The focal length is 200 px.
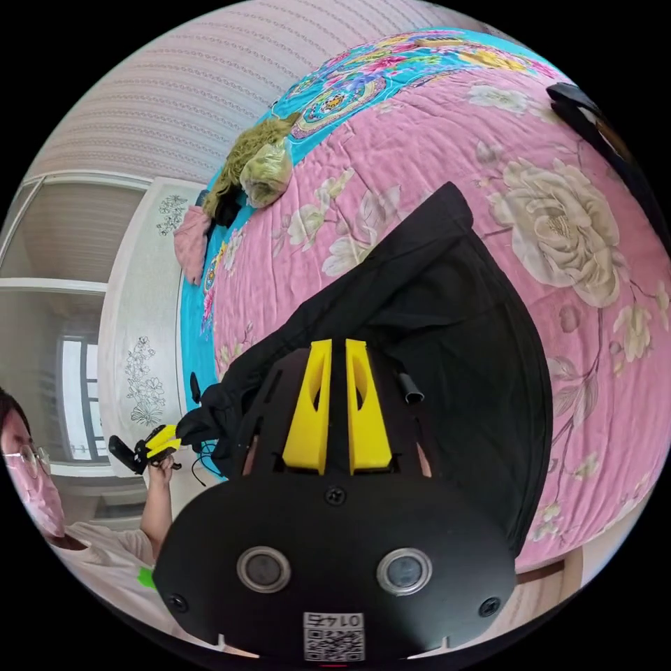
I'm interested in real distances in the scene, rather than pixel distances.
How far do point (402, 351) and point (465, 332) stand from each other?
7.8cm

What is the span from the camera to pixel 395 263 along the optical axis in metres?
0.214

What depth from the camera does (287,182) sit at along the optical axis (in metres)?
0.388

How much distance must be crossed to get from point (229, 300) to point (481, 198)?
2.085ft

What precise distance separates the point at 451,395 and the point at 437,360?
0.043 m

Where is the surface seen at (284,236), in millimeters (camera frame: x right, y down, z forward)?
(-103, -225, 377)

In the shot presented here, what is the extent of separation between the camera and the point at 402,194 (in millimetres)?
228

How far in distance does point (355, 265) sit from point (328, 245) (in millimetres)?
70

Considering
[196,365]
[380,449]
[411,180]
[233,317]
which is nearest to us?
[380,449]

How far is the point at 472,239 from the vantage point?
0.178m

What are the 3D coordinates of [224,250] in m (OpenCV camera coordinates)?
(-0.435, -0.365, 0.663)

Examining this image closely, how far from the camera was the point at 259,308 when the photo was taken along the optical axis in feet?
1.394

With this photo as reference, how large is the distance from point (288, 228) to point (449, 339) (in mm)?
372

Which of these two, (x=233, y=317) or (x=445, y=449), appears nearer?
(x=445, y=449)

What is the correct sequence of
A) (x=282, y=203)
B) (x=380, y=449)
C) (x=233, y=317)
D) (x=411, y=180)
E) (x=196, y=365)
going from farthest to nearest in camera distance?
(x=196, y=365), (x=233, y=317), (x=282, y=203), (x=411, y=180), (x=380, y=449)

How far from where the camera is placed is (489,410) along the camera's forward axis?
0.164 m

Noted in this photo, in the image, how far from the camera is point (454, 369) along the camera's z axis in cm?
19.2

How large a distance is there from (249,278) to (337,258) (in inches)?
11.24

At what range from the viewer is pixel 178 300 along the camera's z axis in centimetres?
97.4

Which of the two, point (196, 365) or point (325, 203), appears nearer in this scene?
point (325, 203)

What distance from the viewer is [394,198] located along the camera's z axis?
23.6cm

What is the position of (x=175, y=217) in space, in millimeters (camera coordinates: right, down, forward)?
(-1170, -921, 987)

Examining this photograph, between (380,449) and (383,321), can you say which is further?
(383,321)
